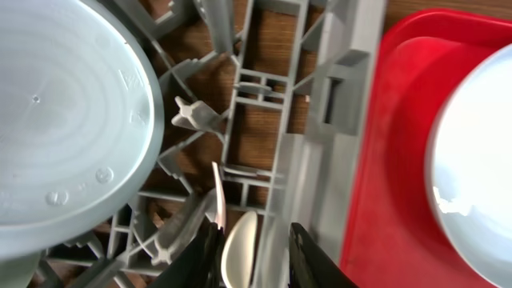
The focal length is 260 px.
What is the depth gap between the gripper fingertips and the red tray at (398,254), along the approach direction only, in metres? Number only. 0.068
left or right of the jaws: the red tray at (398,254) right
